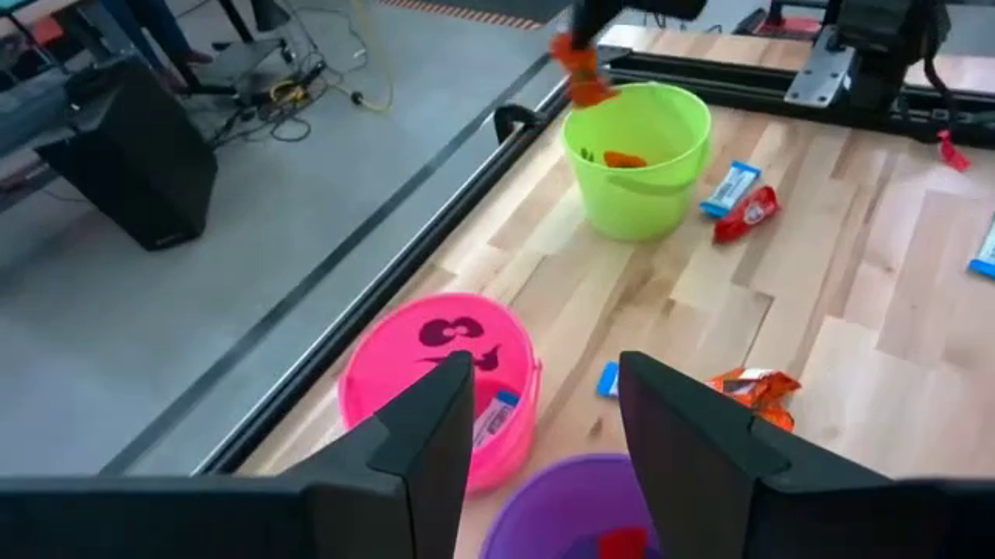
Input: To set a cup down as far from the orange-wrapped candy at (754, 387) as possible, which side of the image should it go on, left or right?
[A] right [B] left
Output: [B]
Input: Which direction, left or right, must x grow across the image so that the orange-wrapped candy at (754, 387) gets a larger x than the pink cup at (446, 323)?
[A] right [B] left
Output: [A]
